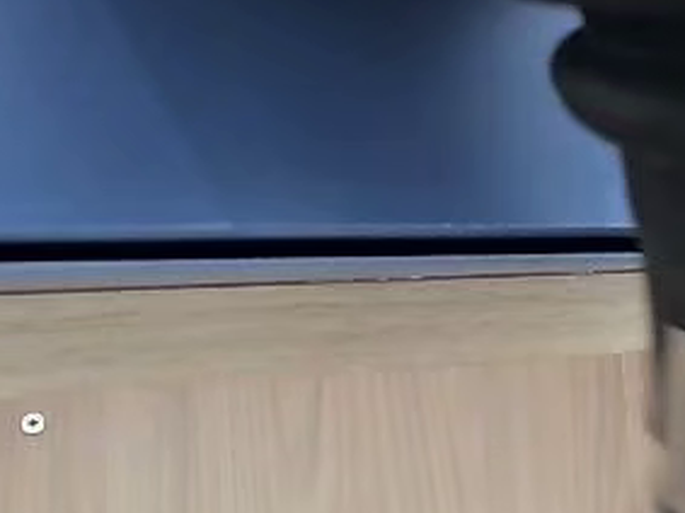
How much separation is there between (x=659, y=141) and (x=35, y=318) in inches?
2.65

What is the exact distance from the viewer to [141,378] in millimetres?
95

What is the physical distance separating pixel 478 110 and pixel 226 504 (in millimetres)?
277

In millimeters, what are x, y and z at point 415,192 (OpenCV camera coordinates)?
(9, -8, 98)

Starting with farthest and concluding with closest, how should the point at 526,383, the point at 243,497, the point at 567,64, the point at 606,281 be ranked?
the point at 526,383 → the point at 243,497 → the point at 606,281 → the point at 567,64

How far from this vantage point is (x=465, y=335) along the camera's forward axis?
0.103 metres

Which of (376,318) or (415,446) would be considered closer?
(376,318)

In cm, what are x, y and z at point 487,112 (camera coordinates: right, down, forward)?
(1.6, -1.6, 8.6)

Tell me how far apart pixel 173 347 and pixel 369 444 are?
0.262m

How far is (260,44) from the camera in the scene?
0.276ft

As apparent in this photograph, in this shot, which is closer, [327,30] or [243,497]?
[327,30]

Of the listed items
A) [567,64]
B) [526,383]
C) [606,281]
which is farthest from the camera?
[526,383]

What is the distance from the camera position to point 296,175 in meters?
0.095

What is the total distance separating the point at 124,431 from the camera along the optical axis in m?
0.316

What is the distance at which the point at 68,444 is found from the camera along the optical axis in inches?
12.28

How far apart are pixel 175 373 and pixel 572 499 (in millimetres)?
326

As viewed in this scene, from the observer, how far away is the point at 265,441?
330mm

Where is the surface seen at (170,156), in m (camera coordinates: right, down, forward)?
(-0.019, -0.011, 0.085)

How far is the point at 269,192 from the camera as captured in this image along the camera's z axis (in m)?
0.095

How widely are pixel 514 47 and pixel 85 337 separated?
5.9cm

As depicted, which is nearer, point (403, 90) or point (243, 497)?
point (403, 90)

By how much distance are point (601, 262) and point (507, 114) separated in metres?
0.023

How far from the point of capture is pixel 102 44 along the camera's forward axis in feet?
0.247
